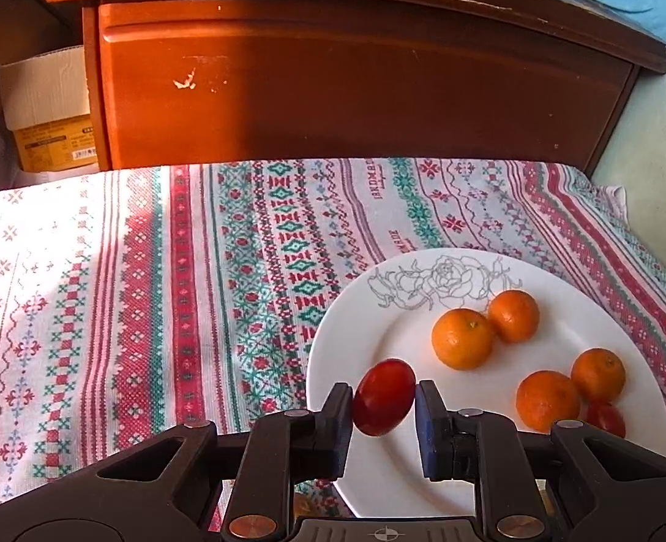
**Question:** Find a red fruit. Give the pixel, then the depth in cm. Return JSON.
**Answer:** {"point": [384, 396], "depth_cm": 14}

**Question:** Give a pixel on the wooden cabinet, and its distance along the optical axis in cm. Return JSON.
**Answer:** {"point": [363, 87], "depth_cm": 31}

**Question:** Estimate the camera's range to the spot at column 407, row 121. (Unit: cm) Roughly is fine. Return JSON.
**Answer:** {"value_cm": 34}

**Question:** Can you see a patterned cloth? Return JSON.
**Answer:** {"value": true}

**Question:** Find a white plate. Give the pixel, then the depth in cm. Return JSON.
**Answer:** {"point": [351, 351], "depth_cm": 22}

